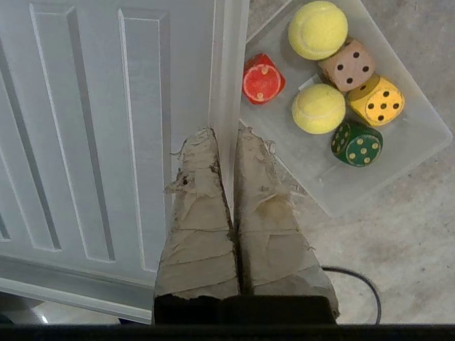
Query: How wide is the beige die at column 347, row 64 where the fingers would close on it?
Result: 52 mm.
